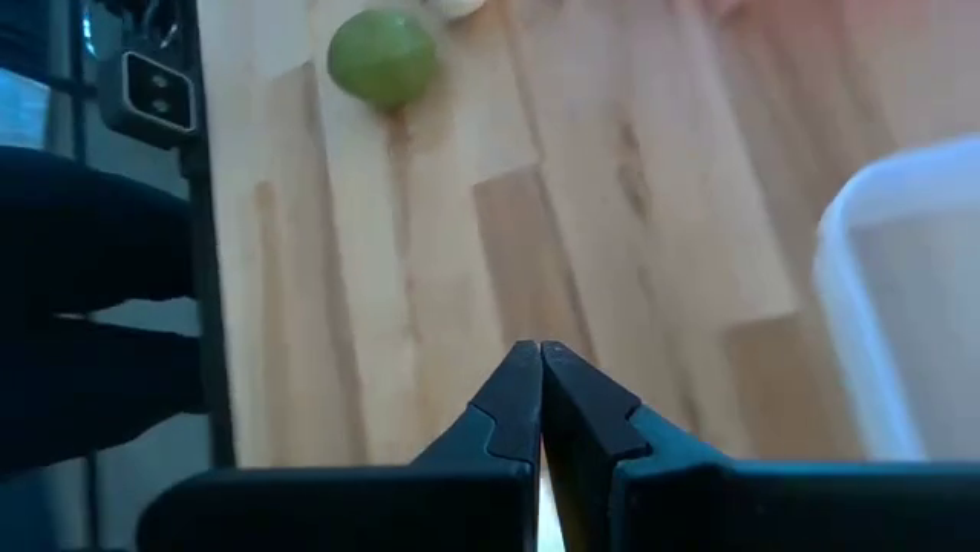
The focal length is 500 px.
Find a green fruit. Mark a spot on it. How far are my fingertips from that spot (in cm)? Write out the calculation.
Where the fingertips would meet: at (548, 361), depth ≈ 10.9 cm
Green fruit: at (383, 62), depth ≈ 25.3 cm
Ahead = object depth − fingertip depth = 25.3 − 10.9 = 14.4 cm
Right of the fingertips ≈ -7.0 cm
Down from the fingertips ≈ -12.8 cm
Distance = √(ahead² + right² + down²) = √(14.4² + (-7.0)² + (-12.8)²) = 20.5 cm
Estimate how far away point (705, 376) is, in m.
0.216
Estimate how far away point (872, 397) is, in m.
0.194
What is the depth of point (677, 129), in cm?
23.3
